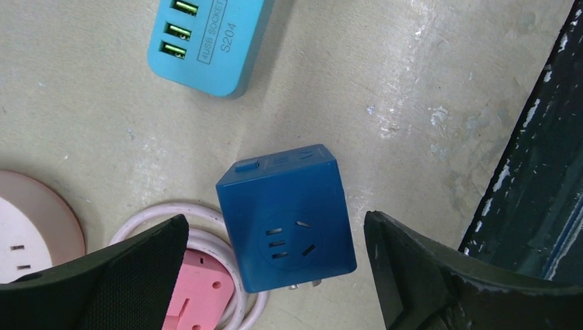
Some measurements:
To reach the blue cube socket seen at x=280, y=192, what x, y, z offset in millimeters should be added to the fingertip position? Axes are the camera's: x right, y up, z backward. (1, 13, 14)
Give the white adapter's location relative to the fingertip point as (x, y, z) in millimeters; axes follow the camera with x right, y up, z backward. (-140, -14, -21)
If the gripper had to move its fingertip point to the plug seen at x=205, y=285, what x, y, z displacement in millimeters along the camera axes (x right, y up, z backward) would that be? (-50, -51, -39)
